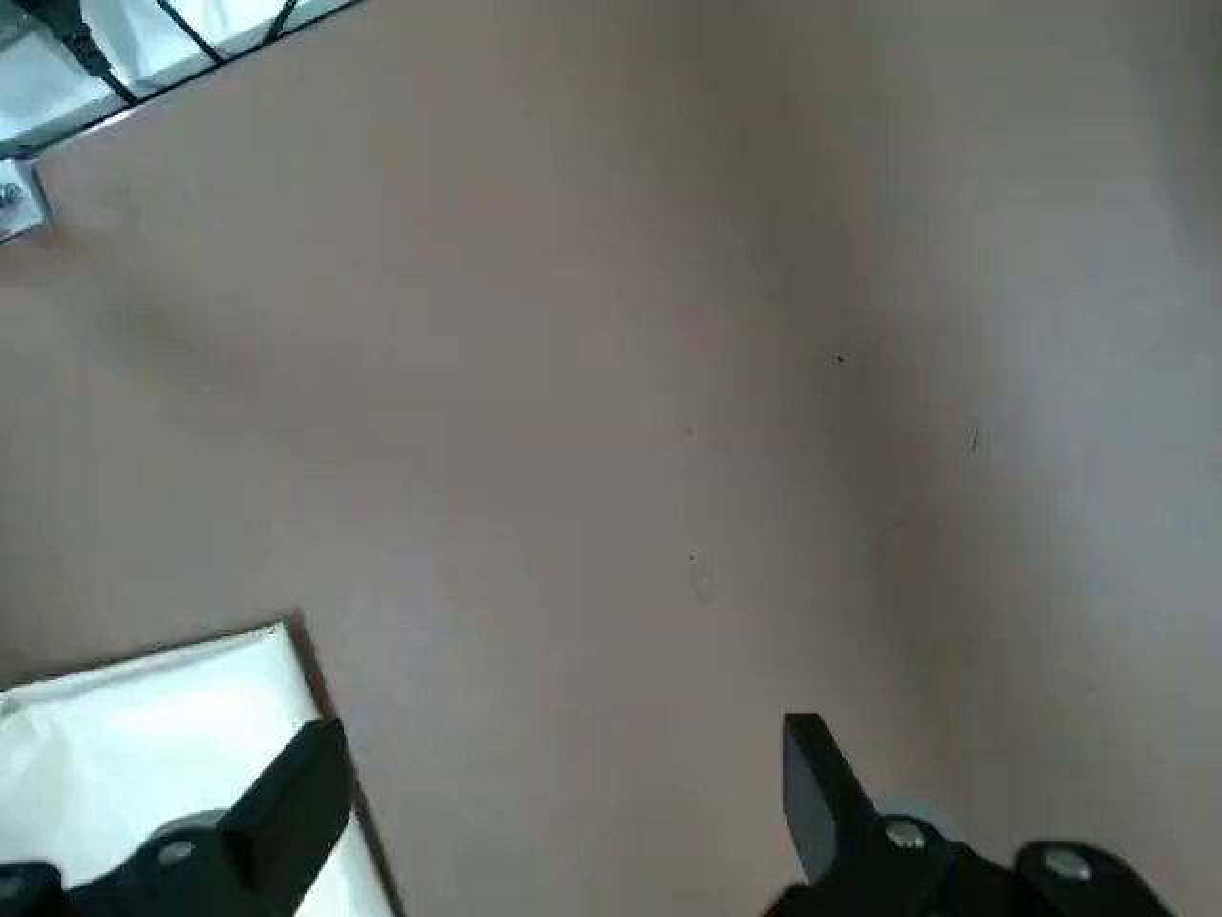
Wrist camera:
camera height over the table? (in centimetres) 46.3
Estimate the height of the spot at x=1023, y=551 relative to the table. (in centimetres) 0.0
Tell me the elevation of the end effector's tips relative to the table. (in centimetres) 31.8
